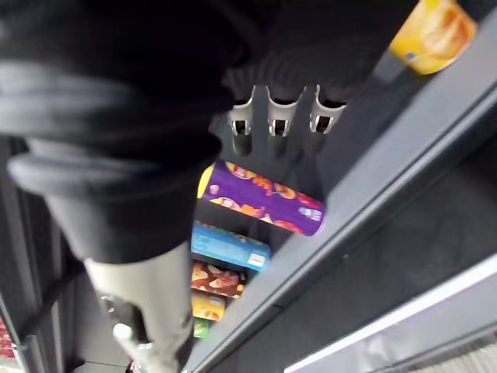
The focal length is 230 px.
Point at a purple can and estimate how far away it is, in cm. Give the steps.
Pixel: (265, 198)
Endpoints: (258, 219), (272, 181)
Apparent span = √((272 - 258)² + (219 - 181)²) = 40 px
Real span ≈ 6.0 cm
Distance from the camera = focal length · real span / apparent span = 230 · 6.0 / 40 = 34.5 cm
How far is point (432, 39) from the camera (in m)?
0.229
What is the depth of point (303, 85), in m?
0.079
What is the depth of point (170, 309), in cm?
8.3
